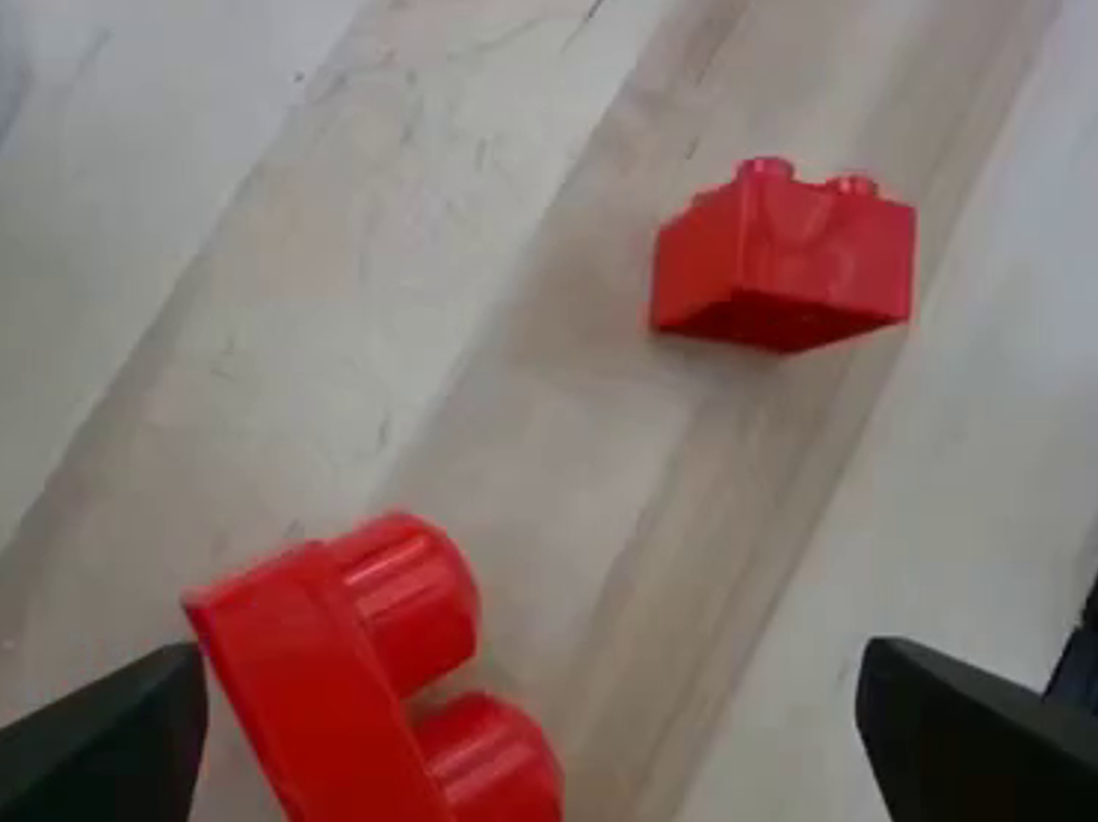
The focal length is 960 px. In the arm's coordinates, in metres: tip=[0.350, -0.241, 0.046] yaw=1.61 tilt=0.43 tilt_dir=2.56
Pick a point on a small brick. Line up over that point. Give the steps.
Small brick: at (782, 258)
Spot straight below the gripper: (480, 649)
Gap right in the picture: about 0.047 m
Gap up in the picture: about 0.057 m
Picture right, in the arm's axes = (cos(yaw), sin(yaw)) = (cos(1.61), sin(1.61)) = (-0.039, 0.999)
Picture up, in the arm's axes = (-sin(yaw), cos(yaw)) = (-0.999, -0.039)
Move = gap right * picture right + gap up * picture up = 0.047 * (-0.039, 0.999) + 0.057 * (-0.999, -0.039) = (-0.059, 0.045) m
Goal = tip + move = (0.350, -0.241) + (-0.059, 0.045) = (0.291, -0.196) m
Length of the move = sqrt((-0.059)^2 + 0.045^2) = 0.074 m
Already lined up (within 0.02 m)? 0.074 >= 0.02, so no
